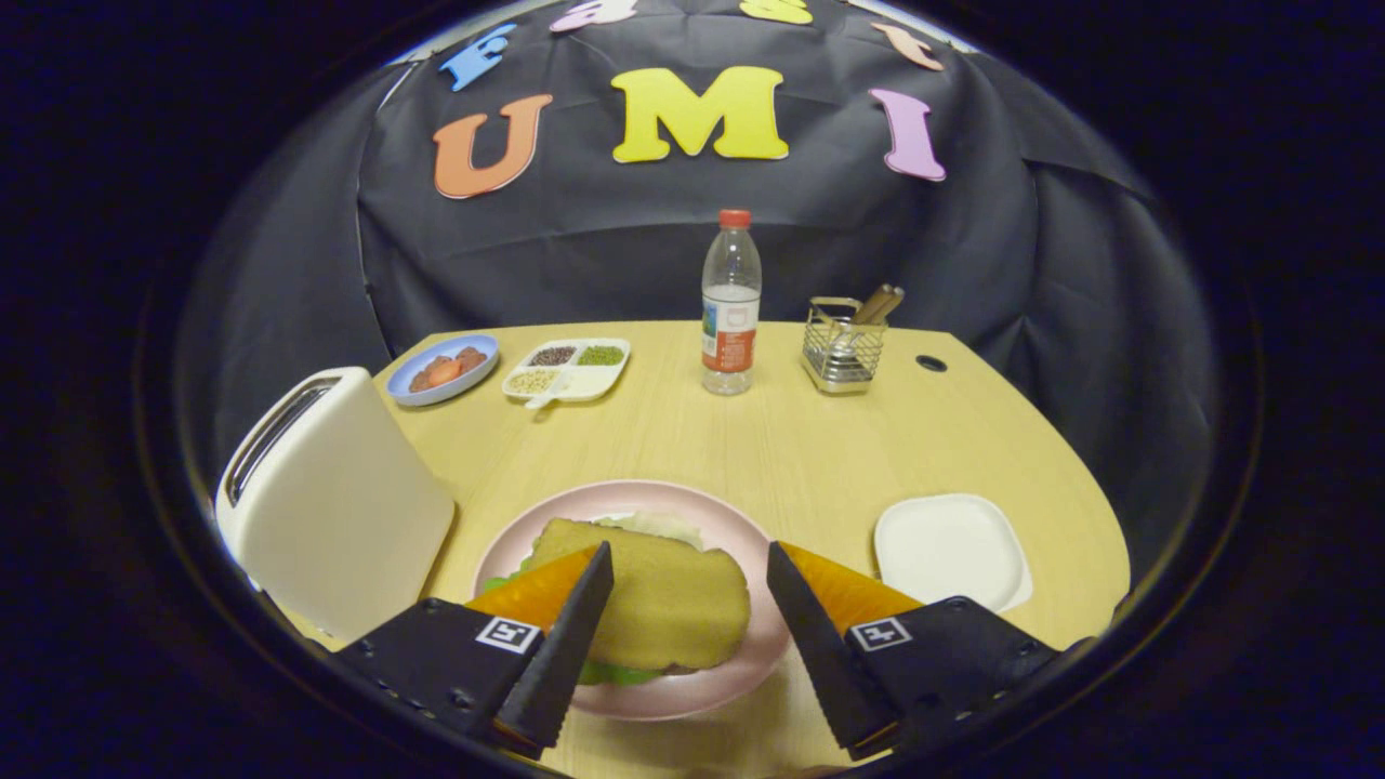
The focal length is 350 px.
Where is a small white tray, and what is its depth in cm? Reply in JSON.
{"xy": [584, 382], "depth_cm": 41.7}
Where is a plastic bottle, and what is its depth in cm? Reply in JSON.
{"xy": [733, 258], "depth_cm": 32.4}
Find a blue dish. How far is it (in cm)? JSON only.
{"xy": [445, 350], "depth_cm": 49.7}
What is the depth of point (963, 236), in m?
0.57
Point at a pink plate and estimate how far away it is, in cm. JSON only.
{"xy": [728, 528], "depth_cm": 22.6}
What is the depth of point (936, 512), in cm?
23.0
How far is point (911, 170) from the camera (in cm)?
49.4
